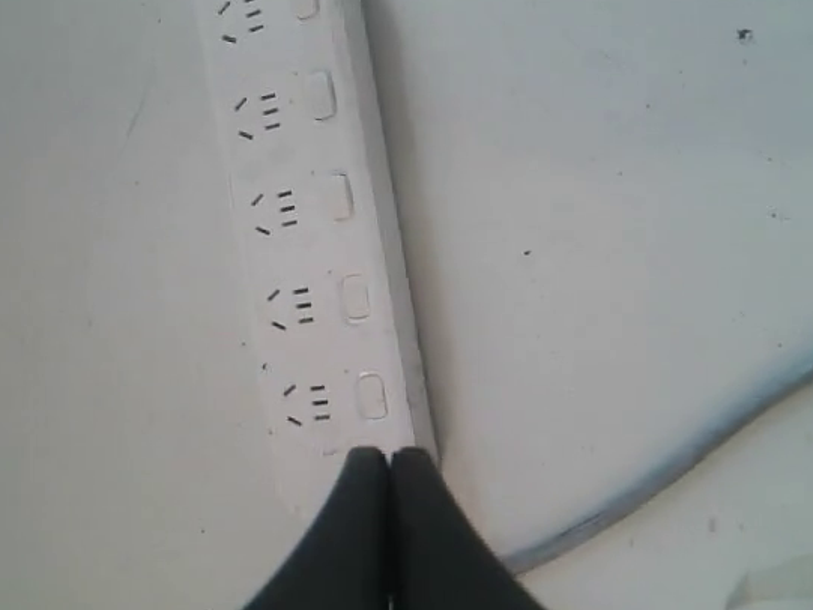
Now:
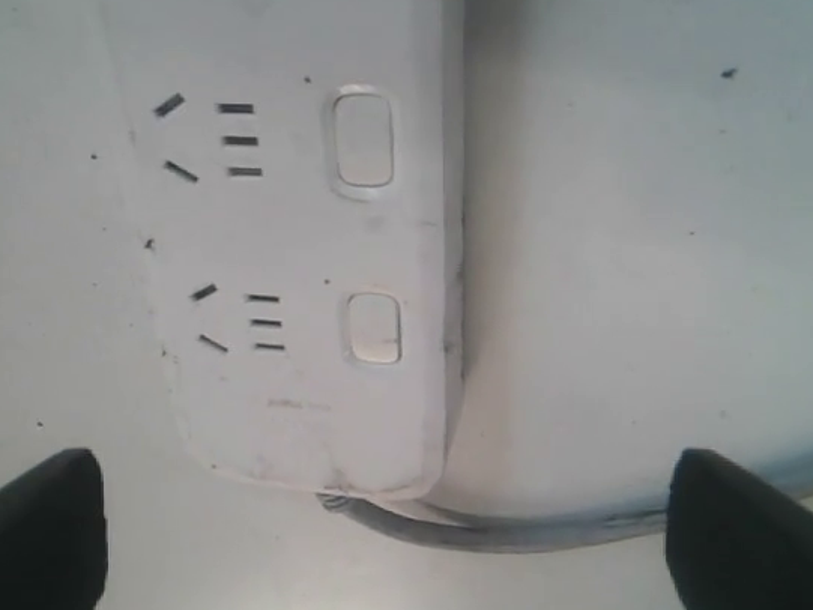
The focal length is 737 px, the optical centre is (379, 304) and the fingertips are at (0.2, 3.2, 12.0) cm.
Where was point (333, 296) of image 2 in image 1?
[351, 380]
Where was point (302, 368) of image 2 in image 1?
[339, 428]
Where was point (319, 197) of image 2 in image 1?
[339, 327]
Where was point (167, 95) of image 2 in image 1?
[272, 290]
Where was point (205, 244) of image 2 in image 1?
[289, 362]
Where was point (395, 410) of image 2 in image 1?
[389, 448]
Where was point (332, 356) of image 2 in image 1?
[353, 418]
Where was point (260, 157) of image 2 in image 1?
[312, 311]
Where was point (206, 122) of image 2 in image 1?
[289, 299]
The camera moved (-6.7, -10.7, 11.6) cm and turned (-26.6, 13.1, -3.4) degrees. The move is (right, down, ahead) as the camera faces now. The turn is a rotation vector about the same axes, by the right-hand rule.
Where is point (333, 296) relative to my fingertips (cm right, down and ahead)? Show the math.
Match in image 1: (351, 380)
Lens distortion: small
Without the rotation = (351, 380) rotated by (26.6, -13.1, 3.4) degrees = (173, 12)
Shift in y = 12 − 296 = -284 px
Pixels from centre = 12 − 304 = -292 px
Depth = (focal length × move down − pixels from centre × move ahead) / shift = (737 × (-10.7) − (-292) × 11.6) / (-284) = (-7885.9 − (-3387.2)) / (-284) = -4498.7 / (-284) = 15.8 cm
Right of the camera = (x − centre x) × depth / focal length = (333 − 379) × 15.8 / 737 = -1.0 cm
Down from the camera = (y − centre y) × depth / focal length = (296 − 304) × 15.8 / 737 = -0.2 cm
Offset = (right, down, depth) − fingertips = (-1.0, -0.2, 15.8) − (0.2, 3.2, 12.0) = (-1.2, -3.4, 3.8) cm
Between the fingers? no
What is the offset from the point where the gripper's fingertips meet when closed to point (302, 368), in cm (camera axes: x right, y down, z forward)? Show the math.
Match in image 1: (339, 428)
Lens distortion: small
Without the rotation = (339, 428) rotated by (26.6, -13.1, 3.4) degrees = (160, 66)
Shift in y = 66 − 368 = -302 px
Pixels from centre = 66 − 304 = -238 px
Depth = (focal length × move down − pixels from centre × move ahead) / shift = (737 × (-10.7) − (-238) × 11.6) / (-302) = (-7885.9 − (-2760.8)) / (-302) = -5125.1 / (-302) = 17.0 cm
Right of the camera = (x − centre x) × depth / focal length = (302 − 379) × 17.0 / 737 = -1.8 cm
Down from the camera = (y − centre y) × depth / focal length = (368 − 304) × 17.0 / 737 = 1.5 cm
Offset = (right, down, depth) − fingertips = (-1.8, 1.5, 17.0) − (0.2, 3.2, 12.0) = (-2.0, -1.7, 5.0) cm
Between the fingers? no
